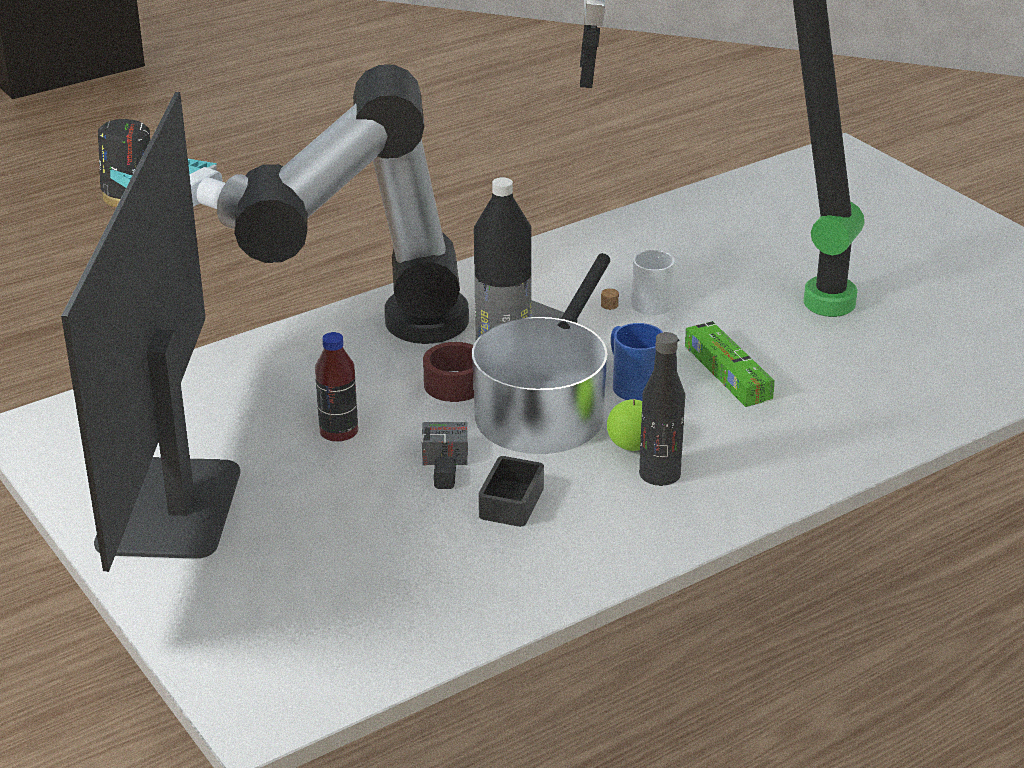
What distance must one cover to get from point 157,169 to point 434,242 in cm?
56.7

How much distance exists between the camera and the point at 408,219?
2.837 meters

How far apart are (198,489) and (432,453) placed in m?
0.337

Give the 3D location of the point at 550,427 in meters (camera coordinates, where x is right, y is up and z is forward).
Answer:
(0.056, -0.063, 2.657)

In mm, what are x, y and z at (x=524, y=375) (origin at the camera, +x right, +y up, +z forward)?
(19, 13, 2832)

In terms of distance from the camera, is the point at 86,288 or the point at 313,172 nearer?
the point at 86,288

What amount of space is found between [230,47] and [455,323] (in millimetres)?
3383

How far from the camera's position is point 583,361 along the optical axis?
2788mm

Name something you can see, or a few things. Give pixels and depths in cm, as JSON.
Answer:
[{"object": "mug", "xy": [652, 282], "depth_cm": 297.3}, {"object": "pot", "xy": [542, 366], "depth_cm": 282.7}]

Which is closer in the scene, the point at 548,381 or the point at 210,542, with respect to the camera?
the point at 210,542

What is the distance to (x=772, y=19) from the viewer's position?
598.7cm

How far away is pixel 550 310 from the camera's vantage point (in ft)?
9.859

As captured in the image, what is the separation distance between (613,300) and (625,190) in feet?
7.296

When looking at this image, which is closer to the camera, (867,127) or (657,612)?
(657,612)

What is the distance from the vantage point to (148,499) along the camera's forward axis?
2.578 meters

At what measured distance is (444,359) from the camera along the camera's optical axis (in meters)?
2.853

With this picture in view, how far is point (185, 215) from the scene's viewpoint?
102.40 inches

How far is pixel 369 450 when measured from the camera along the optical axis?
2692mm
